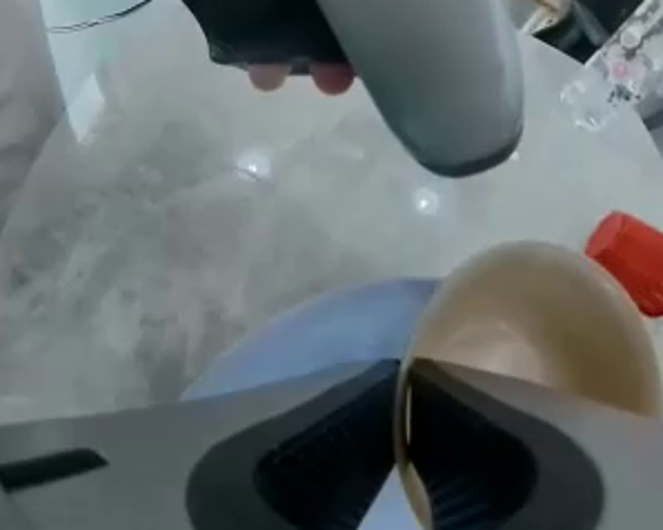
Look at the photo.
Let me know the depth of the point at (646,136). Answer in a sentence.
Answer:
Along the camera's viewing axis, the point at (646,136) is 0.331 meters out.
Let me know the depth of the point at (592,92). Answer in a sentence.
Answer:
Along the camera's viewing axis, the point at (592,92) is 0.252 meters out.
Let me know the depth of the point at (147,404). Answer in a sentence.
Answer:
Along the camera's viewing axis, the point at (147,404) is 0.153 meters out.
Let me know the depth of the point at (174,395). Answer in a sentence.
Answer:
Along the camera's viewing axis, the point at (174,395) is 0.156 meters out.
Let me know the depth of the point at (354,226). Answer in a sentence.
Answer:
Along the camera's viewing axis, the point at (354,226) is 0.201 meters out.
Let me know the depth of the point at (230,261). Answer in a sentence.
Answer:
Along the camera's viewing axis, the point at (230,261) is 0.180 meters out.
